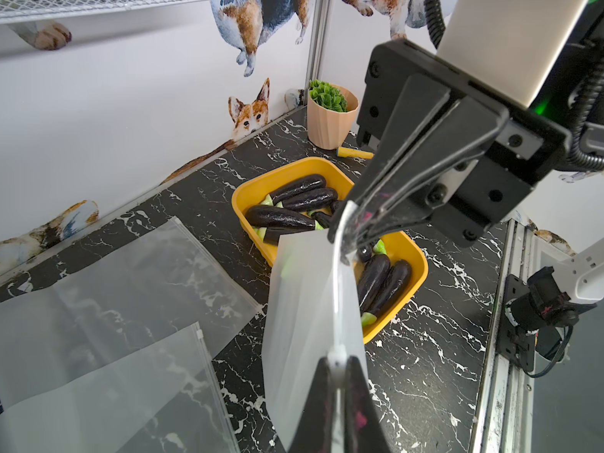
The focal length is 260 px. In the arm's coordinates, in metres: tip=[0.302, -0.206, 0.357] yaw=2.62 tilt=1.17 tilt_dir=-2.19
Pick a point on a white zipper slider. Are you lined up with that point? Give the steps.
White zipper slider: at (337, 357)
Spot straight below the gripper: (282, 429)
Gap right in the picture ≈ -0.004 m
Gap up in the picture ≈ 0.000 m
Picture right, in the arm's axes = (cos(yaw), sin(yaw)) = (cos(2.62), sin(2.62)) = (-0.867, 0.498)
Picture up, in the arm's axes = (-sin(yaw), cos(yaw)) = (-0.498, -0.867)
Move = gap right × picture right + gap up × picture up = -0.004 × (-0.867, 0.498) + 0.000 × (-0.498, -0.867) = (0.003, -0.002) m
Goal = tip + move = (0.302, -0.206) + (0.003, -0.002) = (0.305, -0.208) m
Distance to move = √(0.003² + (-0.002)²) = 0.004 m
Lined up (within 0.02 m)? 0.004 < 0.02, so yes
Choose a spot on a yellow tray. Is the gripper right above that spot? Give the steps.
Yellow tray: at (418, 275)
Spot straight below the gripper: (282, 429)
Gap right in the picture ≈ 0.222 m
Gap up in the picture ≈ 0.220 m
Picture right, in the arm's axes = (cos(yaw), sin(yaw)) = (cos(2.62), sin(2.62)) = (-0.867, 0.498)
Picture up, in the arm's axes = (-sin(yaw), cos(yaw)) = (-0.498, -0.867)
Move = gap right × picture right + gap up × picture up = 0.222 × (-0.867, 0.498) + 0.220 × (-0.498, -0.867) = (-0.302, -0.080) m
Goal = tip + move = (0.302, -0.206) + (-0.302, -0.080) = (0.000, -0.286) m
Distance to move = √((-0.302)² + (-0.080)²) = 0.312 m
Lined up (within 0.02 m)? 0.312 ≥ 0.02, so no
